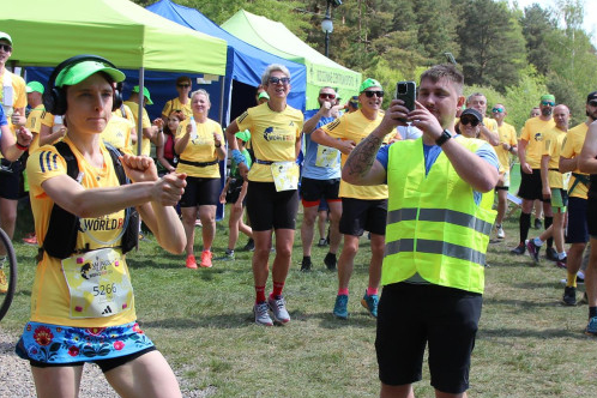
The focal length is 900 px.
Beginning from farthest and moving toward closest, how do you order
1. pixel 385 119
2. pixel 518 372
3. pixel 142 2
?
pixel 142 2, pixel 518 372, pixel 385 119

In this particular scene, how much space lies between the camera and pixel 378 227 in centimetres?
773

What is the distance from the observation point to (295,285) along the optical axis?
9299mm

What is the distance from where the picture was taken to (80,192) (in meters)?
2.87

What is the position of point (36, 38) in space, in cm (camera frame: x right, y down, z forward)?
(-303, -185, 1071)

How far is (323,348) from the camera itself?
22.2ft

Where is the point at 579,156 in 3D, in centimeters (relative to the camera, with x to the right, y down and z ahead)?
(234, -35, 738)

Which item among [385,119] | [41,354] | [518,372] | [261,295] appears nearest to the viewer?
[41,354]

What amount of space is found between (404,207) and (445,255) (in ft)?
0.97

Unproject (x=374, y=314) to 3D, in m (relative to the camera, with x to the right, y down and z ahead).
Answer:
(0.67, 1.02, 7.86)

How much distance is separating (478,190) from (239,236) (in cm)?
902

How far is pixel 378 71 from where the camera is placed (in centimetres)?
5474

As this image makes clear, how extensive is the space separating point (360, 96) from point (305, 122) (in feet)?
1.98

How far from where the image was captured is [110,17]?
1088 cm

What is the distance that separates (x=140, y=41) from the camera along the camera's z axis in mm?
10535

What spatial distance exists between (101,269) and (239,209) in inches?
309

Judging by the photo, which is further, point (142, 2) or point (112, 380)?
point (142, 2)

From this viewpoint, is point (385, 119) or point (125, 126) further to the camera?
point (125, 126)

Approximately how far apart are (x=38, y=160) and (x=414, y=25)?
199 feet

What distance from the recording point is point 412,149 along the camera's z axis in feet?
13.2

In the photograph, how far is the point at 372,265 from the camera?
7824mm

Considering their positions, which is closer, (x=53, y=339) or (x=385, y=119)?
(x=53, y=339)

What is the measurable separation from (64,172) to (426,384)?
3.73 metres
